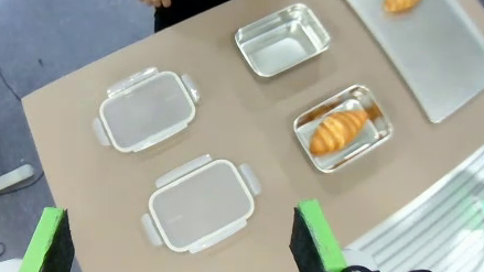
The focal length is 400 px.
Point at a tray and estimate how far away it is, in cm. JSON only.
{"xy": [289, 36], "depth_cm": 87.9}
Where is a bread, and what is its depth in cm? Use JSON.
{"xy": [339, 130], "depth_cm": 74.1}
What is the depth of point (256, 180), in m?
0.77
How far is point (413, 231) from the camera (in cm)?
81.8
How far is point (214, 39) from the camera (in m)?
0.89
